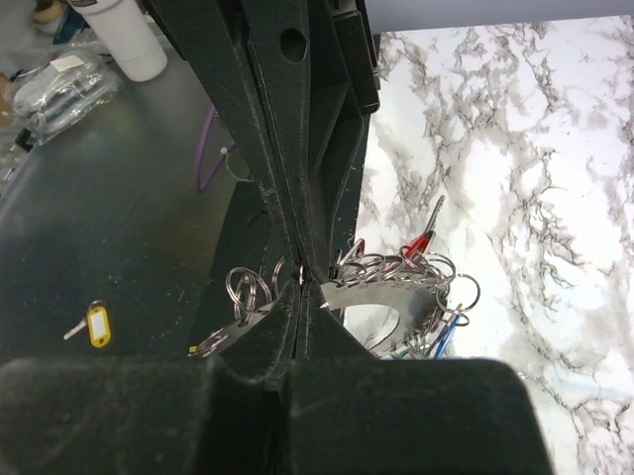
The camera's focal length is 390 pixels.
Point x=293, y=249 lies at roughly 140 mm from the camera.
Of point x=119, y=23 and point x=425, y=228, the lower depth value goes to point x=425, y=228.
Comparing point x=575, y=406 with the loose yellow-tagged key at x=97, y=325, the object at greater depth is the loose yellow-tagged key at x=97, y=325.
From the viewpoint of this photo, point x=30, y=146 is 626 mm away.
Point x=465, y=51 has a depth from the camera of 559 mm.
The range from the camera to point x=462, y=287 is 392 mm.
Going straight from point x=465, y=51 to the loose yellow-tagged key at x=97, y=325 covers 607 mm.
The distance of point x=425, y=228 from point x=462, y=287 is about 76 mm.
